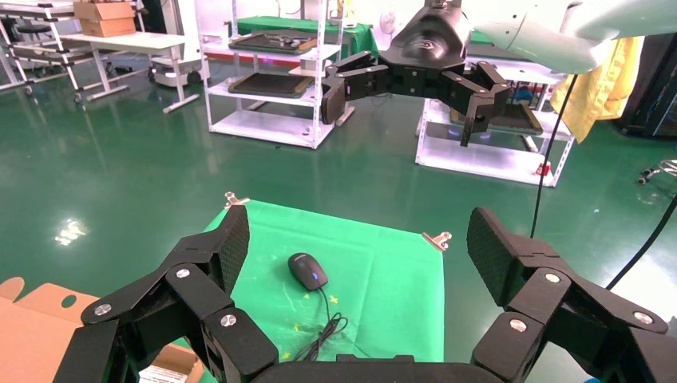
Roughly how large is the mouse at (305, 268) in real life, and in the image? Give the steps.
Real span ≈ 8.9 cm
Edges: (295, 254), (319, 288)
Span in pixels = √((319 - 295)² + (288 - 254)²) = 42 px
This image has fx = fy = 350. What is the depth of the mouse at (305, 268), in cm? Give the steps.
Distance from the camera = focal length · real span / span in pixels = 350 · 8.9 / 42 = 74.2 cm
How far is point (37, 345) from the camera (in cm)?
57.7
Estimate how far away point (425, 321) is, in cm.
65.8
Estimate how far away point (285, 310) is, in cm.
66.1
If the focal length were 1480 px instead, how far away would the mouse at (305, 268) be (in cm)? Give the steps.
Distance from the camera = focal length · real span / span in pixels = 1480 · 8.9 / 42 = 313.6 cm
